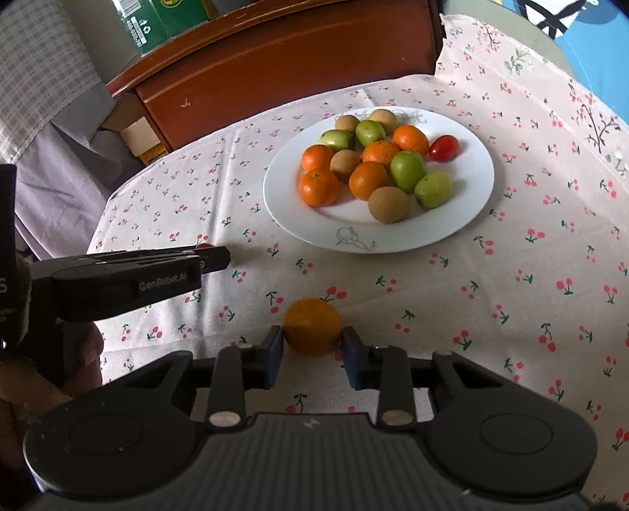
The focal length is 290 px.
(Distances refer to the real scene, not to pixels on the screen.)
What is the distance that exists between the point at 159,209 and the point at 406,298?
30.8 cm

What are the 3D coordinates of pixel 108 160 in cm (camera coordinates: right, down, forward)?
(-42.9, -21.9, 48.1)

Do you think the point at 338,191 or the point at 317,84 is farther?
the point at 317,84

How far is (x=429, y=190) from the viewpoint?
0.627ft

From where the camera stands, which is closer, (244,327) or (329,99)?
(244,327)

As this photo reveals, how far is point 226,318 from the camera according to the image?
0.21m

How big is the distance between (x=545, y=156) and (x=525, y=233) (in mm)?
112

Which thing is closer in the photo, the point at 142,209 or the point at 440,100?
the point at 440,100

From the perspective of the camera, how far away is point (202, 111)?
365 millimetres

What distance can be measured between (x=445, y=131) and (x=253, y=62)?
10.26 inches

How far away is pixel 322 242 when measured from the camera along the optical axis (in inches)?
7.93

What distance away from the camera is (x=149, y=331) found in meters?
0.22

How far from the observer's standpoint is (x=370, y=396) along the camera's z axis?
0.15 metres

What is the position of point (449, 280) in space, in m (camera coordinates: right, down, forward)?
(0.088, 0.010, 0.172)

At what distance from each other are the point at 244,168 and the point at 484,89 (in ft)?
1.01

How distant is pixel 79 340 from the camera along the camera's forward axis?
0.11 m

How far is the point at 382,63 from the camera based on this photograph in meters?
0.33

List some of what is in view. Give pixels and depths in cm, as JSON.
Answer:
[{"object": "small orange", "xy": [313, 326], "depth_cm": 13.6}, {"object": "white plate", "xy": [472, 185], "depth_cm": 19.8}]
